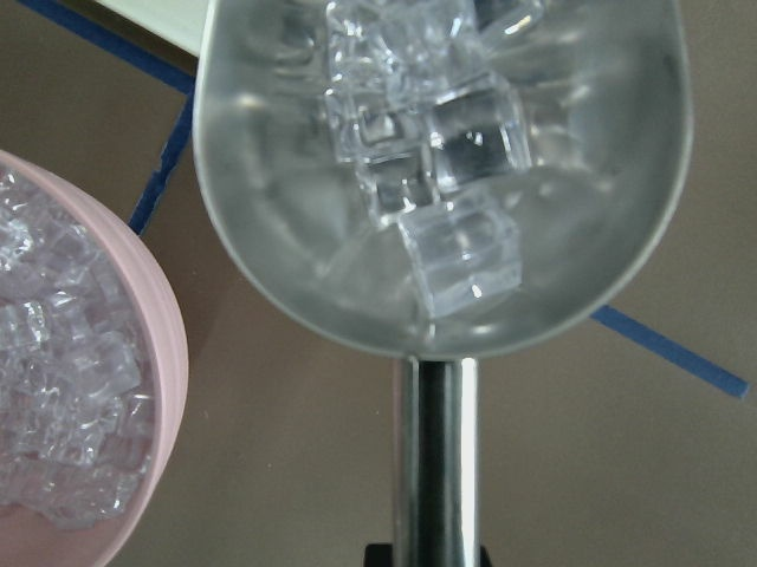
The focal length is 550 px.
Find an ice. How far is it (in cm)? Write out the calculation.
Location: (445, 251)
Endpoints: (413, 268), (519, 233)
Span in pixels = sqrt((519 - 413)^2 + (268 - 233)^2) = 112 px
Physical span ≈ 3.1 cm
Depth = focal length * physical span / span in pixels = 550 * 3.1 / 112 = 15.2 cm
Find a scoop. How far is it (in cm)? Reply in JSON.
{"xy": [597, 71], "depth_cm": 16.8}
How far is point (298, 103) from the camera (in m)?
0.167
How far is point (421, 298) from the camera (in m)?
0.142
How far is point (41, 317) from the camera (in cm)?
24.5
